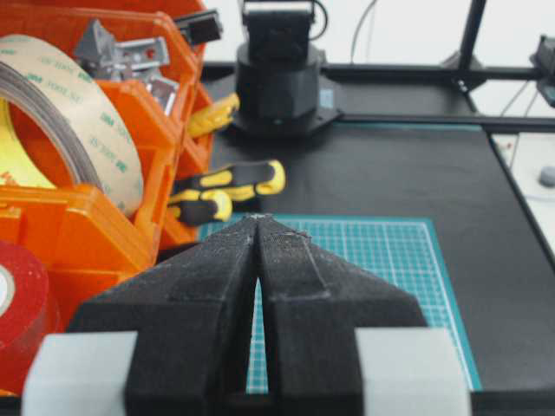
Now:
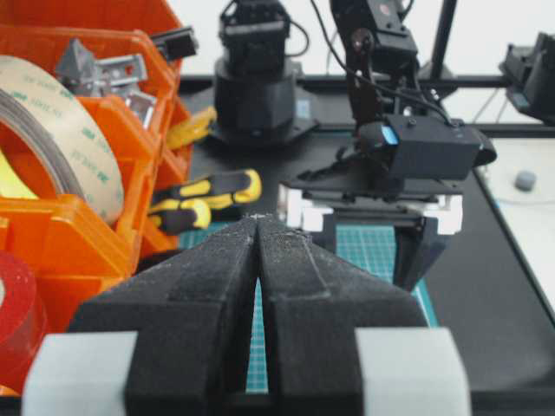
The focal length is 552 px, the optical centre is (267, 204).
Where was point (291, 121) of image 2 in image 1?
[314, 111]
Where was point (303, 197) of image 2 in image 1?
moved
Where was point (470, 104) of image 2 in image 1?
[499, 97]
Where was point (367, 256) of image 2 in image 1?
[391, 252]
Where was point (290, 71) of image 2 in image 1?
[313, 59]
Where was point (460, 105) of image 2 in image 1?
[488, 97]
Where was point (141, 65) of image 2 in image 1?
[163, 49]
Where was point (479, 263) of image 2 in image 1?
[508, 262]
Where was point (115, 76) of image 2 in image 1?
[136, 60]
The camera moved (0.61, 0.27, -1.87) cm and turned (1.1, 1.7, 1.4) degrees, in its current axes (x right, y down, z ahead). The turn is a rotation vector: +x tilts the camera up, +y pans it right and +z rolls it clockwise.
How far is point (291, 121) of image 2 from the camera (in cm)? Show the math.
Match in image 1: (314, 111)
Lens distortion: small
With the camera's turn undone = (314, 111) rotated by (-1.1, -1.7, -1.4) degrees = (295, 121)
Parallax in x = 295 - 291 = 4 px, too small to triangulate
Depth ~ 85.7 cm
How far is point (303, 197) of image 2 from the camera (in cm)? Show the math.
Match in image 1: it moved, so can't triangulate
Depth ~ 39.2 cm
